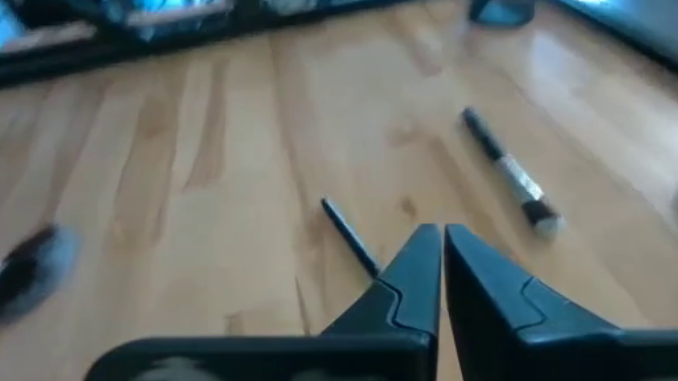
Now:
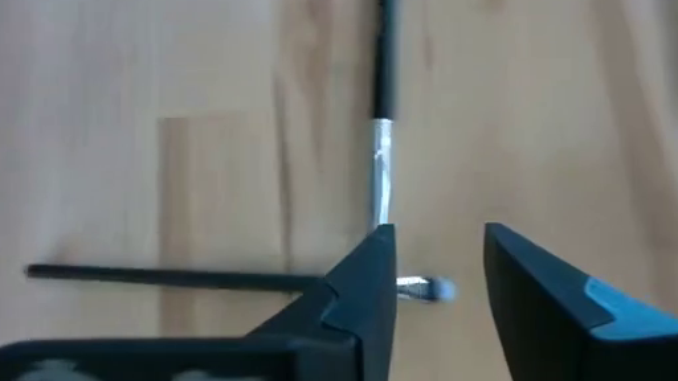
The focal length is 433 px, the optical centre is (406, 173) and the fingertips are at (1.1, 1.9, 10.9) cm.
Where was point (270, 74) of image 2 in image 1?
[293, 279]
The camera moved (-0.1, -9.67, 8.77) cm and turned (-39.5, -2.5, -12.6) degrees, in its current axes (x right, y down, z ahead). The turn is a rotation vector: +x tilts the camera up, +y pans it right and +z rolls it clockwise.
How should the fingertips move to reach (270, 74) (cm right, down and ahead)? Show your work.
In image 1: (293, 279)
Lens distortion: small
With the camera's turn undone = (293, 279) rotated by (39.5, 2.5, 12.6) degrees = (317, -62)
Disparity in y = -62 - 74 = -136 px
Pixels from centre = -62 - 173 = -235 px
Depth = (focal length * move down - pixels from centre * move ahead) / disparity = (433 * (-9.67) - (-235) * 8.77) / (-136) = (-4187.11 - (-2060.95)) / (-136) = -2126.16 / (-136) = 15.6 cm
Right of the camera = (x - centre x) * depth / focal length = (270 - 406) * 15.6 / 433 = -4.9 cm
Down from the camera = (y - centre y) * depth / focal length = (74 - 173) * 15.6 / 433 = -3.6 cm
Offset = (right, down, depth) - fingertips = (-4.9, -3.6, 15.6) - (1.1, 1.9, 10.9) = (-6.0, -5.5, 4.7) cm
Between the fingers? no
